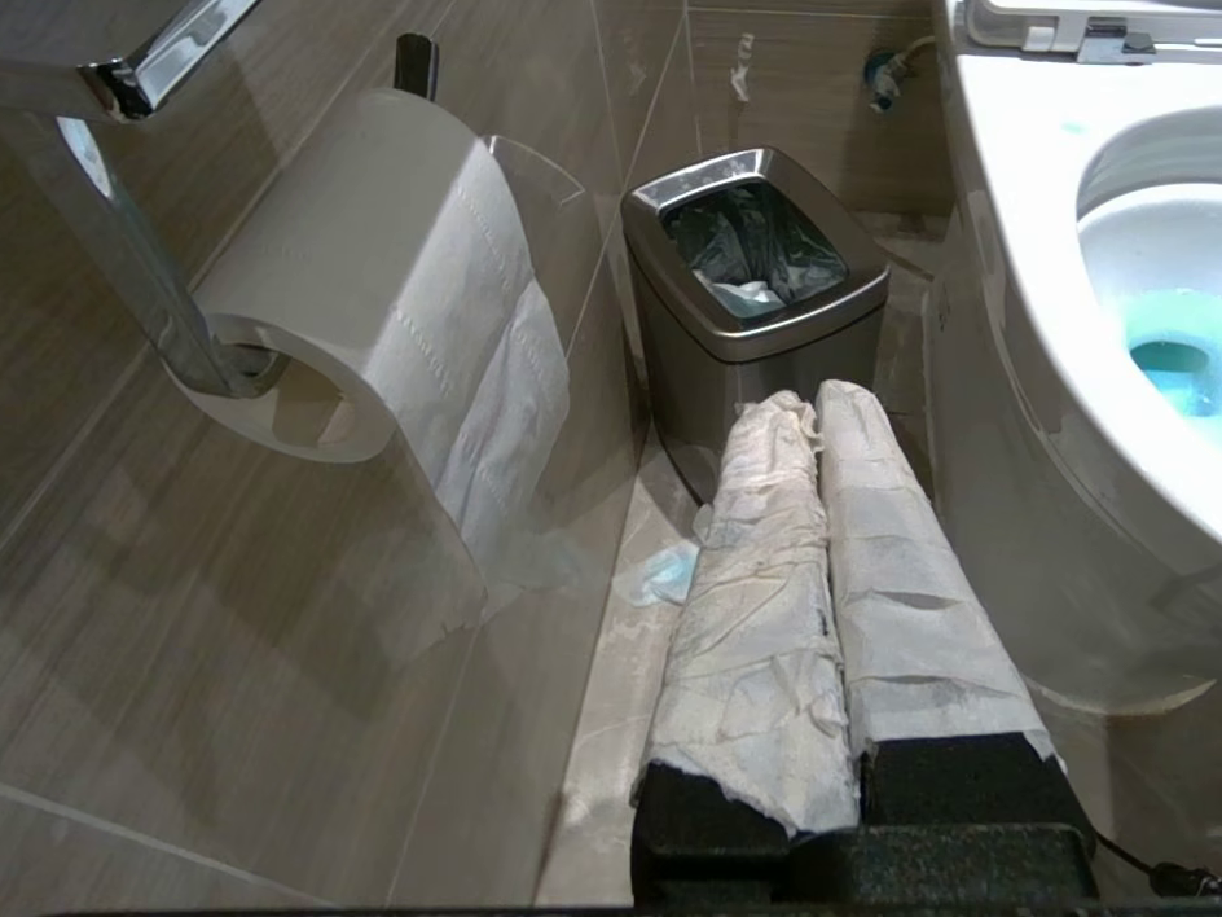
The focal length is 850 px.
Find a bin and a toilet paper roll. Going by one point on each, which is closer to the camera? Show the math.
Bin: at (759, 267), depth: about 86.4 cm
Toilet paper roll: at (373, 280), depth: about 23.5 cm
Depths: 23.5 < 86.4
Closer to the camera: toilet paper roll
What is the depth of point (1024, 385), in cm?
50.4
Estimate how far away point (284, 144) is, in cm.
31.8
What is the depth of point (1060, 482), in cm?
49.5
